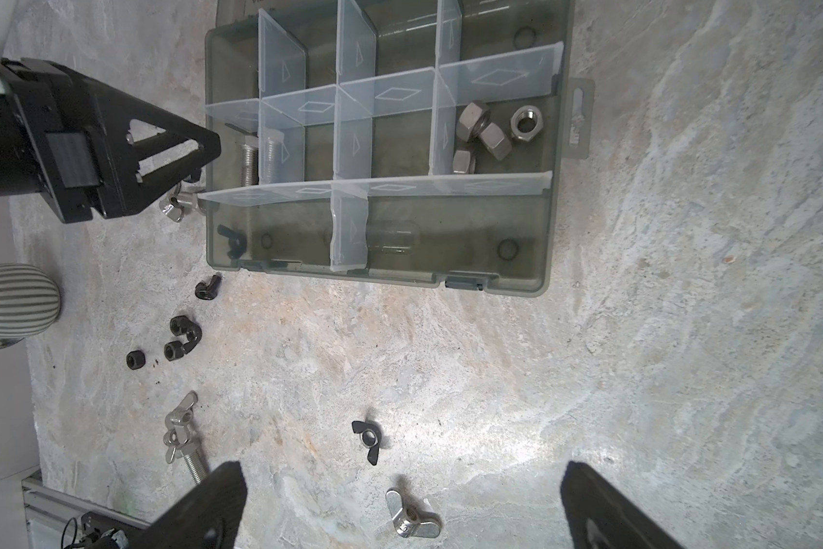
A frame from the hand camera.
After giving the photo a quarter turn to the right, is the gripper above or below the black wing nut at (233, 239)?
below

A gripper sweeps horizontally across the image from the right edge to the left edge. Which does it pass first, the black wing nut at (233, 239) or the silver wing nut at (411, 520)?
the silver wing nut

